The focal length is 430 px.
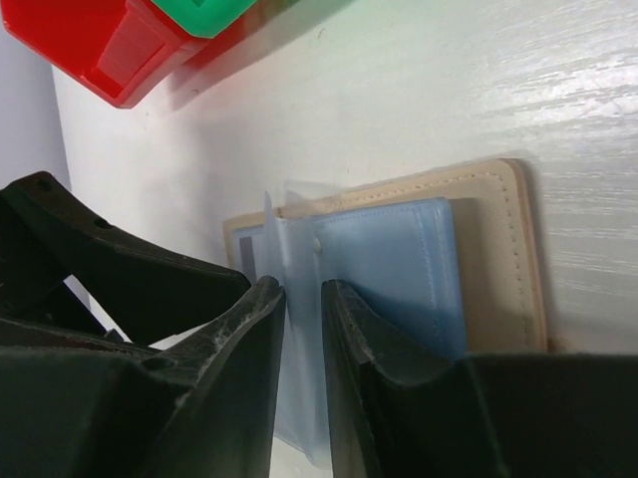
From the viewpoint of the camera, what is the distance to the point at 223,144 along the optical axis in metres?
0.214

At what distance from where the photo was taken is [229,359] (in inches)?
2.98

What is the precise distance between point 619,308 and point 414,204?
54 millimetres

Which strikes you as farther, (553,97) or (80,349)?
(80,349)

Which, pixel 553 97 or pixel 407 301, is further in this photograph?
pixel 407 301

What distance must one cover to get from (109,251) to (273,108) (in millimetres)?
97

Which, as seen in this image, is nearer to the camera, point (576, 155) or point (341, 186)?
point (576, 155)

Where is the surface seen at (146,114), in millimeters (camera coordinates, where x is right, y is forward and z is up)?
(-125, 305, 90)

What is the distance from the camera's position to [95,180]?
1.622 feet

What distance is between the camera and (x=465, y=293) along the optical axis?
11.3 cm

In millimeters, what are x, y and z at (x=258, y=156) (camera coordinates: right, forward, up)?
(-27, 190, 36)

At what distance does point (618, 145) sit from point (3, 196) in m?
0.229

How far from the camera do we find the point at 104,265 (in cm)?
19.3

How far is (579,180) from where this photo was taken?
3.48 inches

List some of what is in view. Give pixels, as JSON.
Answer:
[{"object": "clear sleeve page", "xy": [301, 249]}]

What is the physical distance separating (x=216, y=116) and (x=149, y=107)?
113 millimetres

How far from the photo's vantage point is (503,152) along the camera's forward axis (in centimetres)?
10.0

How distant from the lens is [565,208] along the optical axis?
0.299ft
